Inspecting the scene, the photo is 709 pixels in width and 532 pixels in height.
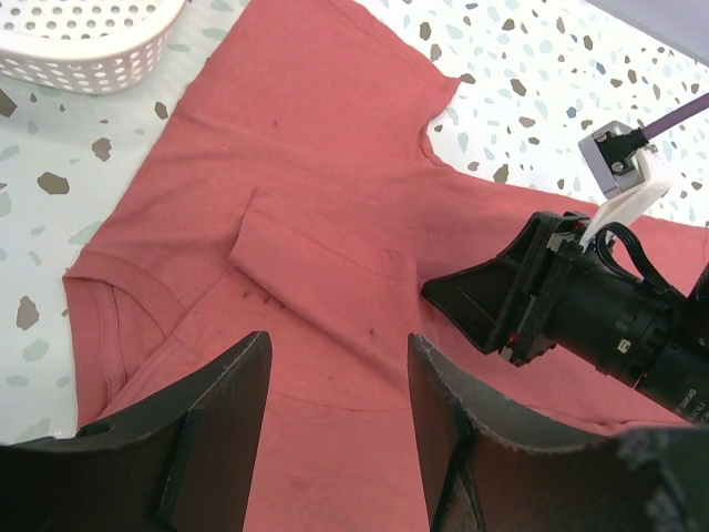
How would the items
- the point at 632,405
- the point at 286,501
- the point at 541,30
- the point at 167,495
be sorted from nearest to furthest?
the point at 167,495, the point at 286,501, the point at 632,405, the point at 541,30

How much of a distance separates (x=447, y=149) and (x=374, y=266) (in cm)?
13.6

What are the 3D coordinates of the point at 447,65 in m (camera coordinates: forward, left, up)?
(0.413, -0.082, 0.196)

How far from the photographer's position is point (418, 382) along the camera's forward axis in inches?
4.76

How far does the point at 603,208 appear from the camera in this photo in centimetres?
24.0

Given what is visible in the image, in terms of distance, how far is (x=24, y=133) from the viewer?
28.5cm

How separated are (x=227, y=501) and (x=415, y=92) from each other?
1.227 feet

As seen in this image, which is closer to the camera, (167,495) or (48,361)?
(167,495)

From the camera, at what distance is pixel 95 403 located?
274 millimetres

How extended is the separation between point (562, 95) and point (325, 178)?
0.291 metres

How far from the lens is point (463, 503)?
0.241 feet

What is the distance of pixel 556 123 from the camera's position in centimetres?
45.1

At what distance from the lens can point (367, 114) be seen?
37.4 centimetres

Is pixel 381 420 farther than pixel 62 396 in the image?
Yes

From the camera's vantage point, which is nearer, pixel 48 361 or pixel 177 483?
pixel 177 483

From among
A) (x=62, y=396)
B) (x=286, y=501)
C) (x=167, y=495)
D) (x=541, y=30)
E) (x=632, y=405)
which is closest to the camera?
(x=167, y=495)

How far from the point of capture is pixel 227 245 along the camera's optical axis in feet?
1.040

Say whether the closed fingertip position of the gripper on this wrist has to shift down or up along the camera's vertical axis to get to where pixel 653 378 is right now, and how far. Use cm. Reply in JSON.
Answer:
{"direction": "down", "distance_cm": 3.4}

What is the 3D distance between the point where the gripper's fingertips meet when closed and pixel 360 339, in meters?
0.194

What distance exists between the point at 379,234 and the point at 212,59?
190 millimetres

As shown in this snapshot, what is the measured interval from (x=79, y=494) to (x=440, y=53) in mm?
445

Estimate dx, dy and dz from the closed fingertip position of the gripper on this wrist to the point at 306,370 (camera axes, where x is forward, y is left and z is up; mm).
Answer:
(174, 33, -51)

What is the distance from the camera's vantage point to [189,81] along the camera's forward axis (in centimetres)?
32.7

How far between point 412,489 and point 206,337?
0.197 metres

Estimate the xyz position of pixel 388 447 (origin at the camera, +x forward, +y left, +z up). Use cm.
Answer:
(33.5, -2.1, -13.8)

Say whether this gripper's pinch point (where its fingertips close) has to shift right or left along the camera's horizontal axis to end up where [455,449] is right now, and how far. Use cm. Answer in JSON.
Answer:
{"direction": "right", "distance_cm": 2.5}

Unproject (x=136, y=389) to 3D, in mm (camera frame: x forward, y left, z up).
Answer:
(281, 147, -79)
